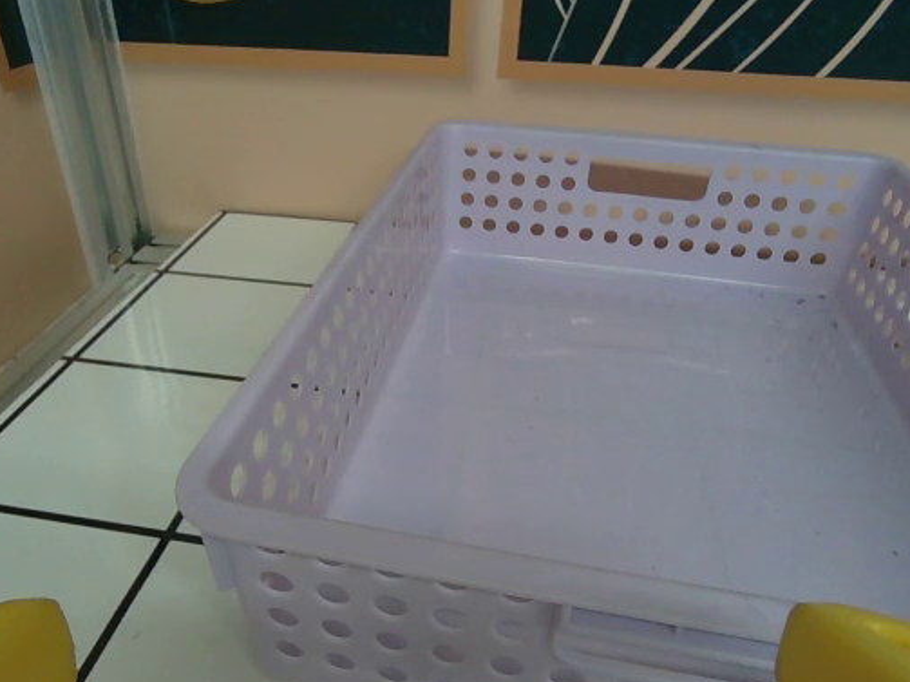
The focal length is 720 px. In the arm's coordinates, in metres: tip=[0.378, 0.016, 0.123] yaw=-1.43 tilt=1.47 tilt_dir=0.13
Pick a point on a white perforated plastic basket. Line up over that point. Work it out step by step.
White perforated plastic basket: at (612, 398)
Where the gripper would land: below the image
Offset right in the image ≈ 0.093 m
Offset up in the image ≈ 0.213 m
Image right, in the arm's axes = (cos(yaw), sin(yaw)) = (cos(-1.43), sin(-1.43)) = (0.140, -0.990)
Image up, in the arm's axes = (-sin(yaw), cos(yaw)) = (0.990, 0.140)
Move = offset right * image right + offset up * image up = 0.093 * (0.140, -0.990) + 0.213 * (0.990, 0.140) = (0.224, -0.062) m
Target = tip + move = (0.378, 0.016) + (0.224, -0.062) = (0.602, -0.046) m
Distance to move = sqrt(0.224^2 + (-0.062)^2) = 0.232 m
Lined up to begin with (within 0.02 m)? 0.232 >= 0.02, so no
